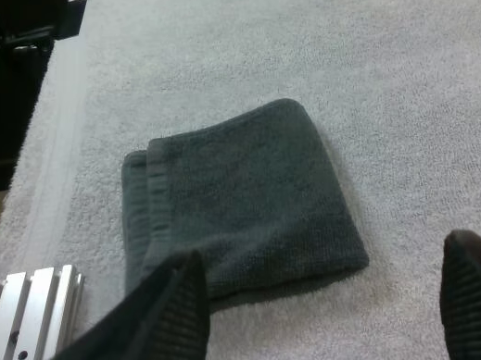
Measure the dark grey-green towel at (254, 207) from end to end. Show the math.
Real size ≈ 13.2 cm
Edge pixels: (125, 248), (337, 181)
Size in pixels = √((337 - 125)² + (248 - 181)²) = 222 px
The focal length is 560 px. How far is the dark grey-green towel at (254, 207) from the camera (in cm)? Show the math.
Depth = focal length × real size / size in pixels = 560 × 13.2 / 222 = 33.3 cm
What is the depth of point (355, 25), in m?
0.477
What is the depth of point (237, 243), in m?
0.320
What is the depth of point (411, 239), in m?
0.337
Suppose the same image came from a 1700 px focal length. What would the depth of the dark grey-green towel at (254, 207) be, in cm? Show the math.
Depth = focal length × real size / size in pixels = 1700 × 13.2 / 222 = 101.1 cm
